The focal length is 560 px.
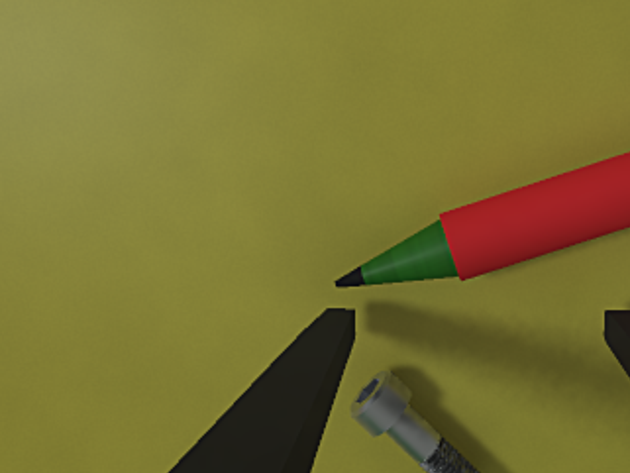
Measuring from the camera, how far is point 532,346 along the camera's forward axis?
0.496ft

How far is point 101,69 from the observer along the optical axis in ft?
0.513

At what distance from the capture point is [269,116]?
0.495 ft

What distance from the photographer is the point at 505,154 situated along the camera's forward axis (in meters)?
0.141

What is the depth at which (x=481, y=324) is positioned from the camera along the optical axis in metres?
0.152

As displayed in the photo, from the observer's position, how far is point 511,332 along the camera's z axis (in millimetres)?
151

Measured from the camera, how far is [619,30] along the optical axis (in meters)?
0.129

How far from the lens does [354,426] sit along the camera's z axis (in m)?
0.166

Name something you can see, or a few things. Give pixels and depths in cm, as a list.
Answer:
- bolt (417, 438): 15.0 cm
- marker (603, 197): 12.2 cm
